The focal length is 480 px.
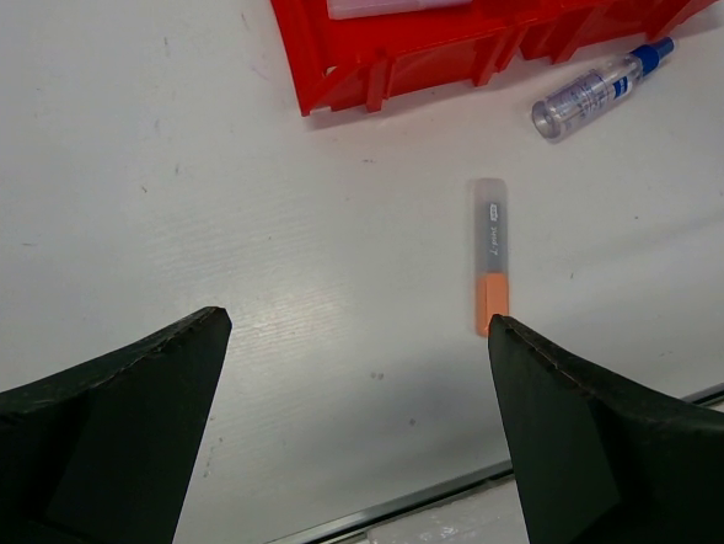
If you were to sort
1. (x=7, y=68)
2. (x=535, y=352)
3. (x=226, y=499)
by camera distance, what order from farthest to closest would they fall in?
(x=7, y=68), (x=226, y=499), (x=535, y=352)

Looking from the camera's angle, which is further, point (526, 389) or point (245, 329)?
point (245, 329)

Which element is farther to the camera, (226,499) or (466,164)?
(466,164)

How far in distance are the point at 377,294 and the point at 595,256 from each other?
17.0cm

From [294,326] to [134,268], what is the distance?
12.3 cm

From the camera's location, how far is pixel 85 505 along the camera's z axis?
0.081 m

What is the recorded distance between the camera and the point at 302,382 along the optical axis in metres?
0.343

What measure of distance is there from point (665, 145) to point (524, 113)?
119mm

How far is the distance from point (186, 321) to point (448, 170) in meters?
0.281

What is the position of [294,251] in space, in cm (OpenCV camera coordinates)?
(-4.9, -1.5, 35.7)

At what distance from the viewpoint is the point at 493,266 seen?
0.347 meters

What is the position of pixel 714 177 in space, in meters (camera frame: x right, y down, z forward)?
(0.285, -0.076, 0.377)

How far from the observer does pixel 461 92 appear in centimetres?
38.1

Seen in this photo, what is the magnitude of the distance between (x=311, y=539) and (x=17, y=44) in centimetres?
43.0

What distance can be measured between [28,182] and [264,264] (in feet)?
0.611

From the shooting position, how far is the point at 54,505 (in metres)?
0.073

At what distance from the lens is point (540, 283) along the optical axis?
359mm

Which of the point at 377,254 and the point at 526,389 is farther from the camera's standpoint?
the point at 377,254

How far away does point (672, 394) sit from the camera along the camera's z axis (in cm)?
34.9

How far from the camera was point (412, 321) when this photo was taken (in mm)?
352

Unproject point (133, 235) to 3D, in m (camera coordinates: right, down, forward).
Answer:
(-0.167, -0.027, 0.356)

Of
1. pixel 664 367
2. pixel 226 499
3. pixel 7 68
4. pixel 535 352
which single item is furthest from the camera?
pixel 7 68

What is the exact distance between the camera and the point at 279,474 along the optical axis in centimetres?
33.2
